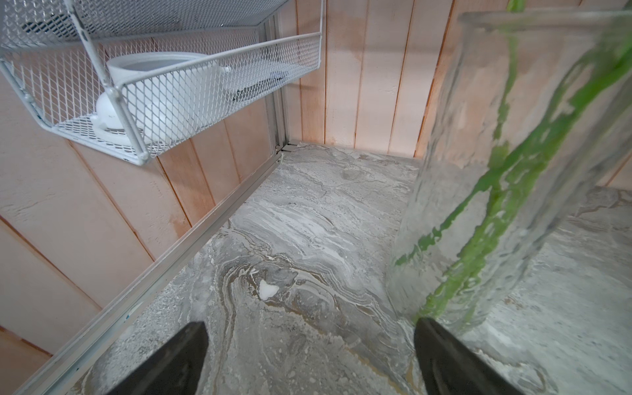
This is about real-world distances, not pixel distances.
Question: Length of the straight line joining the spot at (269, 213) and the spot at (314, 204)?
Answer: Around 64 millimetres.

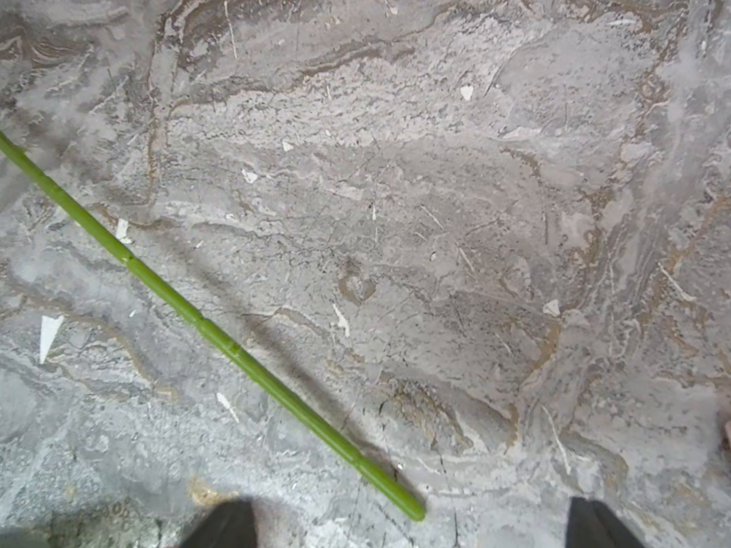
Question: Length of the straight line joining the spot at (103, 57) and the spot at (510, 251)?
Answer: Around 198 millimetres.

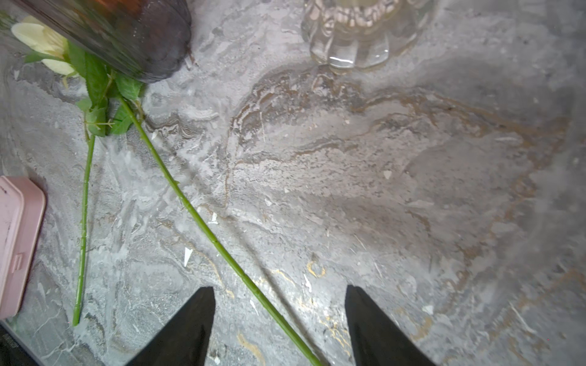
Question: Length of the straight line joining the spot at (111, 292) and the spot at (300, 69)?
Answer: Around 321 millimetres.

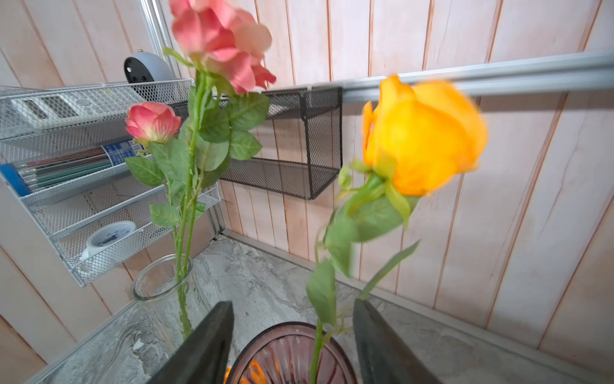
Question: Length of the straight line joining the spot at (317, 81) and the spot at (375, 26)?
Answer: Around 114 millimetres.

